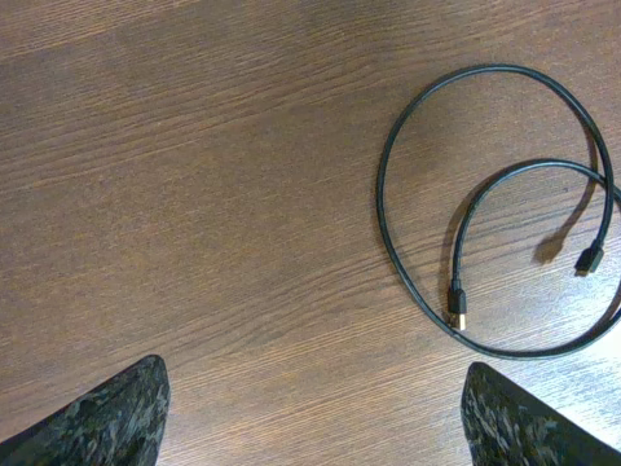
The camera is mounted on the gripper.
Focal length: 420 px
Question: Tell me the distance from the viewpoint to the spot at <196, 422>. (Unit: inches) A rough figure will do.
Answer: 13in

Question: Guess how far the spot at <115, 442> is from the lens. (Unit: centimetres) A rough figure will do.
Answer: 8cm

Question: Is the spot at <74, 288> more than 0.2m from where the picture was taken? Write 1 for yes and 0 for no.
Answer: 1

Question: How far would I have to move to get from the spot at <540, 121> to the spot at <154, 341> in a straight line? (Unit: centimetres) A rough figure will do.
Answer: 36cm

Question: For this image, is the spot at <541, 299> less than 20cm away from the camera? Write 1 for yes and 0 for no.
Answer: 0

